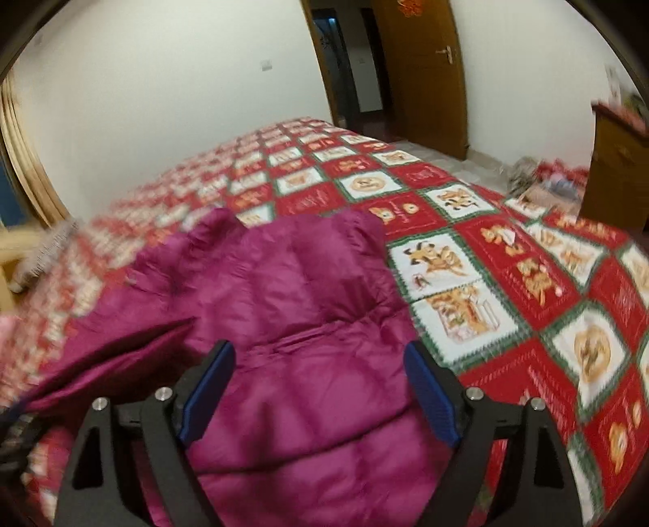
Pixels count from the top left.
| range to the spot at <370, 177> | 36.0cm |
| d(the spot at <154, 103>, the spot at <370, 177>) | 202.2cm |
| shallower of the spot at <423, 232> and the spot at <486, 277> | The spot at <486, 277> |
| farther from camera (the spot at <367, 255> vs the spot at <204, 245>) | The spot at <204, 245> |
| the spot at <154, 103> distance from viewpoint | 126.6cm |
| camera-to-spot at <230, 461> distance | 11.7cm |
